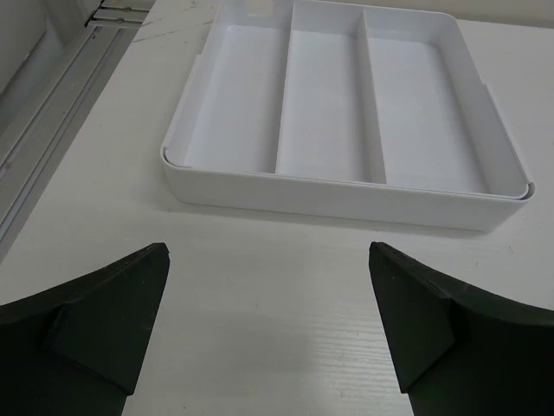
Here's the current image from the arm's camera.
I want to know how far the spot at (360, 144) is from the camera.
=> 30.3 centimetres.
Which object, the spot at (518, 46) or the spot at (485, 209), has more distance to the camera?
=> The spot at (518, 46).
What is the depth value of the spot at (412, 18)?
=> 38.9 centimetres.
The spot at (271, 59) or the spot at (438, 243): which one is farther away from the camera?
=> The spot at (271, 59).
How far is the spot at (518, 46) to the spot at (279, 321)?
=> 45.5 centimetres.
